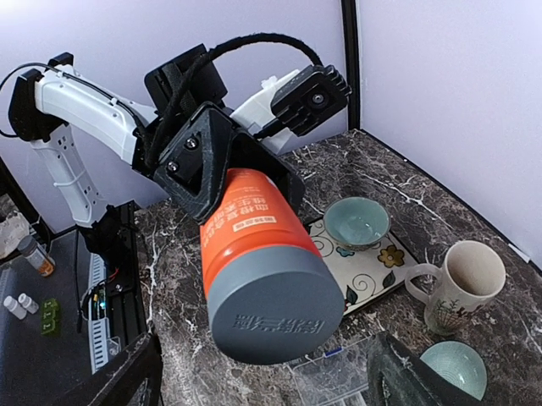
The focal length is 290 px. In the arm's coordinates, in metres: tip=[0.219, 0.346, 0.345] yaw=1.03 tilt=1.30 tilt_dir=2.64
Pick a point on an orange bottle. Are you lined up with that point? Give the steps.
Orange bottle: pixel (275, 302)
Where the gripper would land if it went straight down: (269, 363)
Offset right in the picture: about 0.005 m
Offset up in the picture: about 0.013 m
Picture right, in the arm's axes = (cos(yaw), sin(yaw)) = (cos(1.03), sin(1.03)) = (0.515, 0.857)
Picture up, in the arm's axes = (-sin(yaw), cos(yaw)) = (-0.857, 0.515)
Move = offset right * picture right + offset up * picture up = 0.005 * (0.515, 0.857) + 0.013 * (-0.857, 0.515) = (-0.009, 0.011) m
New position = tip + move = (0.219, 0.346) + (-0.009, 0.011) = (0.210, 0.357) m
Length of the move = sqrt((-0.009)^2 + 0.011^2) = 0.014 m
Lined up (within 0.02 m)? 0.014 < 0.02, so yes
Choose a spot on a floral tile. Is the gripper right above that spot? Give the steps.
Floral tile: pixel (366, 275)
Where the gripper would land if it went straight down: (269, 363)
Offset right in the picture: about 0.131 m
Offset up in the picture: about 0.238 m
Picture right, in the arm's axes = (cos(yaw), sin(yaw)) = (cos(1.03), sin(1.03)) = (0.515, 0.857)
Picture up, in the arm's axes = (-sin(yaw), cos(yaw)) = (-0.857, 0.515)
Move = offset right * picture right + offset up * picture up = 0.131 * (0.515, 0.857) + 0.238 * (-0.857, 0.515) = (-0.137, 0.235) m
New position = tip + move = (0.219, 0.346) + (-0.137, 0.235) = (0.082, 0.581) m
Length of the move = sqrt((-0.137)^2 + 0.235^2) = 0.272 m
Lined up (within 0.02 m)? 0.272 >= 0.02, so no
